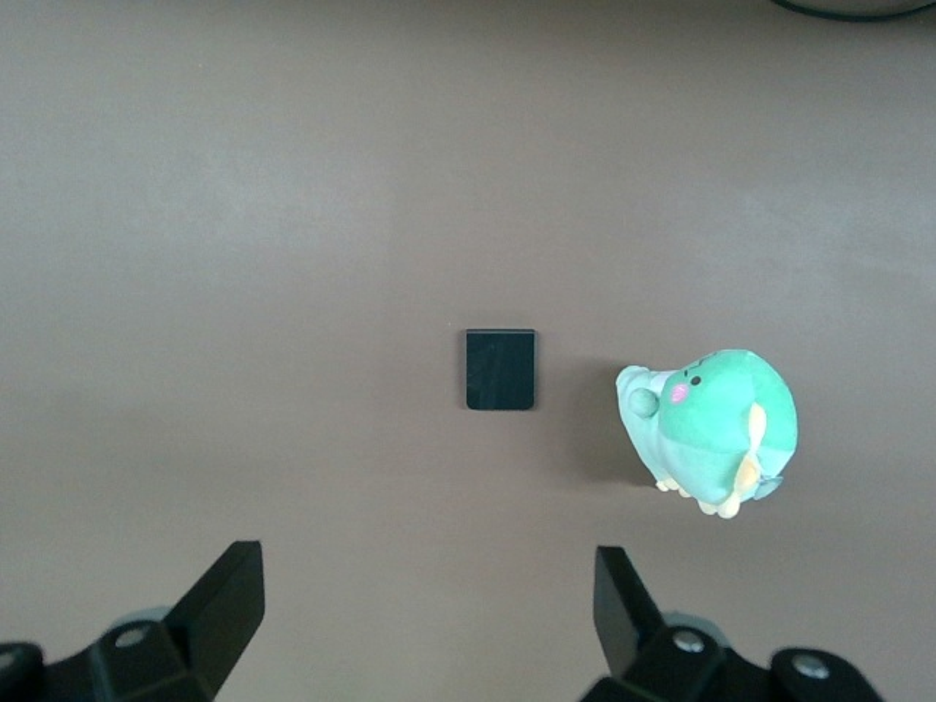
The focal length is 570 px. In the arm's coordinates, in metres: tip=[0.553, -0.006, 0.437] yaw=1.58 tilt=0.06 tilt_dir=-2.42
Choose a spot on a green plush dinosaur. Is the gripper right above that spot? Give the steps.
Green plush dinosaur: at (710, 424)
Going straight down, the gripper lands at: (473, 379)
Error right in the image ≈ 0.185 m
Error up in the image ≈ -0.017 m
Image right, in the arm's axes = (cos(yaw), sin(yaw)) = (cos(1.58), sin(1.58)) = (-0.009, 1.000)
Image up, in the arm's axes = (-sin(yaw), cos(yaw)) = (-1.000, -0.009)
Move = error right × image right + error up × image up = 0.185 × (-0.009, 1.000) + (-0.017) × (-1.000, -0.009) = (0.015, 0.185) m
Goal = tip + move = (0.553, -0.006) + (0.015, 0.185) = (0.568, 0.179) m
Length of the move = √(0.015² + 0.185²) = 0.186 m
Lined up (within 0.02 m)? 0.186 ≥ 0.02, so no
